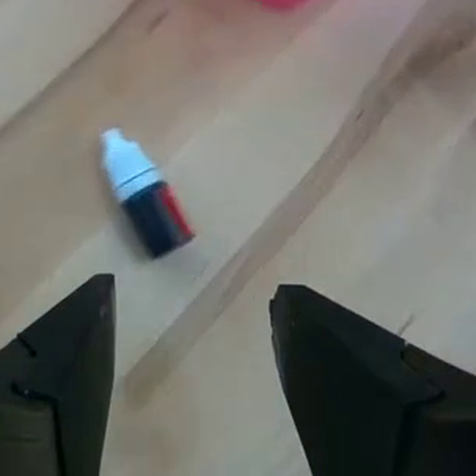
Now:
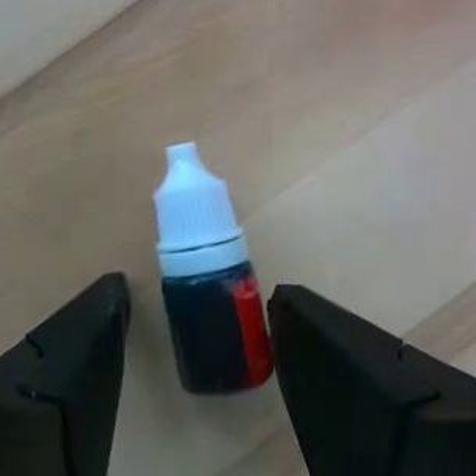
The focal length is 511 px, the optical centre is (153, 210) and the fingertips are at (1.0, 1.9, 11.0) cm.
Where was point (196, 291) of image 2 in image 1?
[139, 200]
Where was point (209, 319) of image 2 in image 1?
[149, 211]
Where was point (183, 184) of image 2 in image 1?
[117, 148]
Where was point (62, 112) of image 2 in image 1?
[42, 126]
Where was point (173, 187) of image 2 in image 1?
[112, 151]
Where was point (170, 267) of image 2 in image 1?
[122, 195]
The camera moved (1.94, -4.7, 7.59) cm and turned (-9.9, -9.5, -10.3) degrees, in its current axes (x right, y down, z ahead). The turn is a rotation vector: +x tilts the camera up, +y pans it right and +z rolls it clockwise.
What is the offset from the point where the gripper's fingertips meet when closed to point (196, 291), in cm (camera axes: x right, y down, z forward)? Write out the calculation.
Same point in image 1: (139, 200)
Lens distortion: small
Without the rotation = (139, 200) rotated by (9.9, 9.5, 10.3) degrees = (235, 116)
Disparity in y = 116 - 291 = -175 px
Pixels from centre = 116 - 210 = -94 px
Depth = (focal length * move down - pixels from centre * move ahead) / disparity = (511 * (-4.7) - (-94) * 7.59) / (-175) = (-2401.7 - (-713.46)) / (-175) = -1688.24 / (-175) = 9.6 cm
Right of the camera = (x - centre x) * depth / focal length = (196 - 153) * 9.6 / 511 = 0.8 cm
Down from the camera = (y - centre y) * depth / focal length = (291 - 210) * 9.6 / 511 = 1.5 cm
Offset = (right, down, depth) - fingertips = (0.8, 1.5, 9.6) - (1.0, 1.9, 11.0) = (-0.2, -0.4, -1.4) cm
If I closed now, would that point be between the fingertips? yes
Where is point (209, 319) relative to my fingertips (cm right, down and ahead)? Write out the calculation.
Same point in image 1: (149, 211)
Lens distortion: small
Without the rotation = (149, 211) rotated by (9.9, 9.5, 10.3) degrees = (243, 129)
Disparity in y = 129 - 319 = -190 px
Pixels from centre = 129 - 210 = -81 px
Depth = (focal length * move down - pixels from centre * move ahead) / disparity = (511 * (-4.7) - (-81) * 7.59) / (-190) = (-2401.7 - (-614.79)) / (-190) = -1786.91 / (-190) = 9.4 cm
Right of the camera = (x - centre x) * depth / focal length = (209 - 153) * 9.4 / 511 = 1.0 cm
Down from the camera = (y - centre y) * depth / focal length = (319 - 210) * 9.4 / 511 = 2.0 cm
Offset = (right, down, depth) - fingertips = (1.0, 2.0, 9.4) - (1.0, 1.9, 11.0) = (0.0, 0.1, -1.6) cm
If I closed now, would that point be between the fingertips? yes
